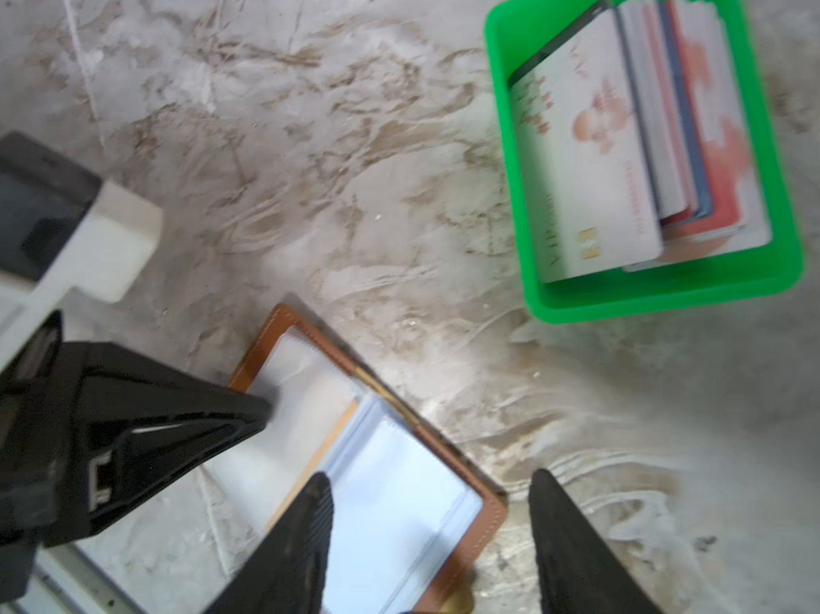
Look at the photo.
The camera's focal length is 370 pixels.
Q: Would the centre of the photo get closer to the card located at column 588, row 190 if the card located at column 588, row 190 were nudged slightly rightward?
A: no
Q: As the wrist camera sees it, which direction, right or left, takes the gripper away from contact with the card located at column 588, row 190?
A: left
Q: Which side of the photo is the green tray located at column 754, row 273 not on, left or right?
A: left
